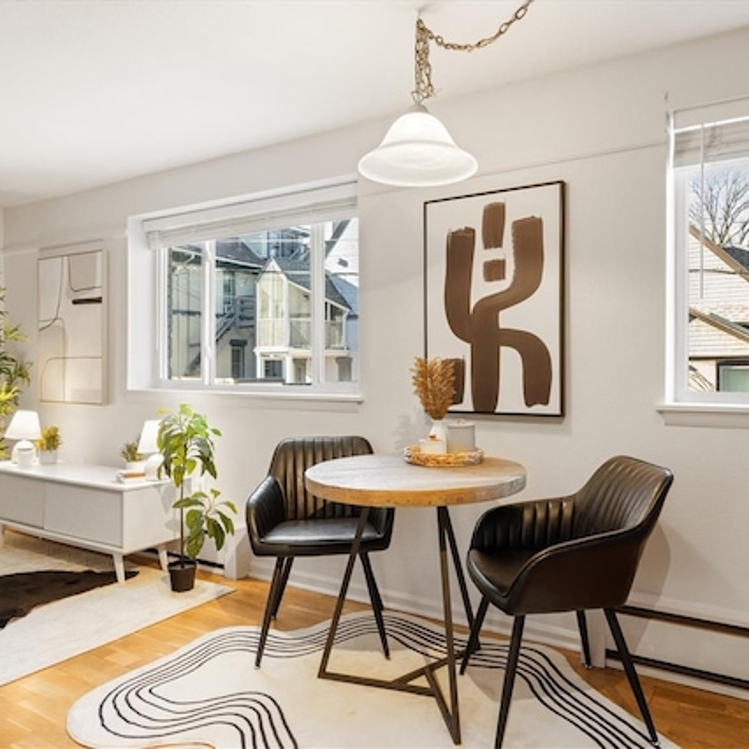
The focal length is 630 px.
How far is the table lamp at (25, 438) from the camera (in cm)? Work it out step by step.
Opposite edges: (30, 410), (18, 465)
True span ≈ 37.8 cm
Span in pixels = √((30 − 18)² + (465 − 410)²) = 56 px
Depth = focal length × true span ÷ span in pixels = 630 × 37.8 ÷ 56 = 425.2 cm
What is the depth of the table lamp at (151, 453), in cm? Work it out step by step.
Opposite edges: (147, 420), (152, 480)
True span ≈ 35.4 cm
Span in pixels = √((152 − 147)² + (480 − 420)²) = 60 px
Depth = focal length × true span ÷ span in pixels = 630 × 35.4 ÷ 60 = 371.7 cm
